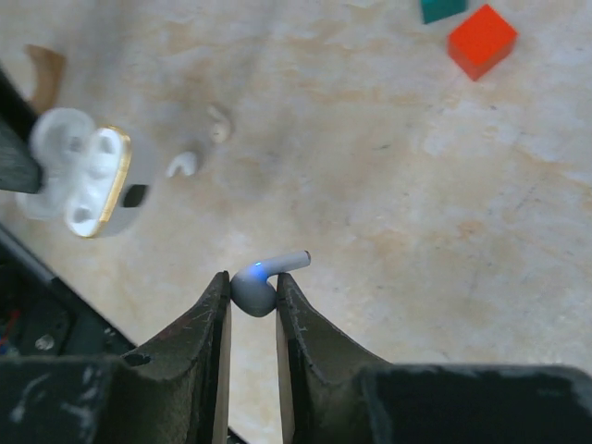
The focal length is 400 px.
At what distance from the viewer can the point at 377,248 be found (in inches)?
10.33

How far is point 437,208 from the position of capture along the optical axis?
0.823ft

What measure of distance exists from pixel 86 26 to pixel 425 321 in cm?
38.1

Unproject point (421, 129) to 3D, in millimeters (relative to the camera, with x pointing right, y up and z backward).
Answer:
(77, 58, -255)

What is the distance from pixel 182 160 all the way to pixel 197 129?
0.098ft

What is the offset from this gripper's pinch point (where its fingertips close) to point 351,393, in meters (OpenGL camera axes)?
(0.019, 0.008, 0.116)

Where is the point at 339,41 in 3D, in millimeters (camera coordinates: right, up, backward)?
(29, 123, -275)

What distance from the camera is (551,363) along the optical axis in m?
0.23

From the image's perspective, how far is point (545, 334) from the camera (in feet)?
0.75

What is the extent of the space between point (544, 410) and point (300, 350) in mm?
51

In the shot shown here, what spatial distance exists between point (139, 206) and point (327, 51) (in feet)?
0.56

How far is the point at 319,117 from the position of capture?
0.912 ft

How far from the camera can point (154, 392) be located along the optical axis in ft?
0.10

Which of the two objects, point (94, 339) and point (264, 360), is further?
point (94, 339)

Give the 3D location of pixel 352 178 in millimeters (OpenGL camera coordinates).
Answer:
(37, 29, -269)

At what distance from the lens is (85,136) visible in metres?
0.17

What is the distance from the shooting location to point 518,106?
0.779 feet

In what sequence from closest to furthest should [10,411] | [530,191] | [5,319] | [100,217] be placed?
1. [10,411]
2. [100,217]
3. [530,191]
4. [5,319]

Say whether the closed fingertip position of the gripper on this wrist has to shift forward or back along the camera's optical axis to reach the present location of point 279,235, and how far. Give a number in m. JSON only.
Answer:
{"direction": "forward", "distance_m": 0.138}

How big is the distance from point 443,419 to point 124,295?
1.131 feet

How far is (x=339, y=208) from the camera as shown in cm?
27.2

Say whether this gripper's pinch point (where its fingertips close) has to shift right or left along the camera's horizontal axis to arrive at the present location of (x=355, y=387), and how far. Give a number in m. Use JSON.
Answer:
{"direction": "right", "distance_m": 0.020}

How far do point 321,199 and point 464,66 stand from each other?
0.382 feet

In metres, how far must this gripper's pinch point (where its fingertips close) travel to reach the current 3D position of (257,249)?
0.14

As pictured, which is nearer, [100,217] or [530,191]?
[100,217]

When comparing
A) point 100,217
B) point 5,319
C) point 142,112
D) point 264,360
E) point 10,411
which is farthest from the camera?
point 5,319

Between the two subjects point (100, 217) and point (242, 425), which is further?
point (242, 425)
